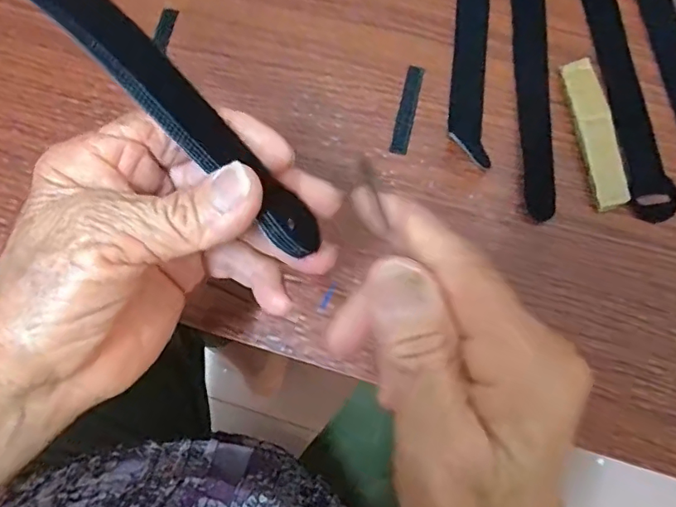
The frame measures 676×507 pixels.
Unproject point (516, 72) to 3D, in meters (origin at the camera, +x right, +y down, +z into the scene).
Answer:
(0.103, -0.105, 0.305)

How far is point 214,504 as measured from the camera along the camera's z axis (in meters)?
0.290

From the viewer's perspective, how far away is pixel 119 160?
182 mm

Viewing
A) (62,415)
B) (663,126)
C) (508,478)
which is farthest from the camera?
(663,126)

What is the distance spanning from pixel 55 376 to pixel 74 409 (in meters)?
0.024

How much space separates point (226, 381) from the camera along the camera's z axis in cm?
77.1

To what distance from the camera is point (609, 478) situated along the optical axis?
75.4 centimetres

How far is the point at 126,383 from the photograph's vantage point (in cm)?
19.4

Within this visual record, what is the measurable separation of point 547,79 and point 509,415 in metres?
0.231

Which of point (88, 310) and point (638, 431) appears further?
point (638, 431)

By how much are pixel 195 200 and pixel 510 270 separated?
18.2cm

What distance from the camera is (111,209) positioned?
0.167 metres

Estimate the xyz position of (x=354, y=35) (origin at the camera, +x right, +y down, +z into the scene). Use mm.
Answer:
(10, -131, 316)

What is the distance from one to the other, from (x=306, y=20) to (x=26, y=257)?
0.224 metres

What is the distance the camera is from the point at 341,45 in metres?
0.315

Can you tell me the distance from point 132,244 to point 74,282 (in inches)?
0.81

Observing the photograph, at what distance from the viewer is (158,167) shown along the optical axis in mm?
192

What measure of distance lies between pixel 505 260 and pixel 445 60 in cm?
12.2

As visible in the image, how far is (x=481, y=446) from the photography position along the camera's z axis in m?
0.138

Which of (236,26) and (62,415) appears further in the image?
(236,26)

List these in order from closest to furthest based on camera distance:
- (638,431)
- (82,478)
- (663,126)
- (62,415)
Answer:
(62,415)
(638,431)
(663,126)
(82,478)

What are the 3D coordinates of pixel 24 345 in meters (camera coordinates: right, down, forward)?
(-0.096, 0.028, 0.162)
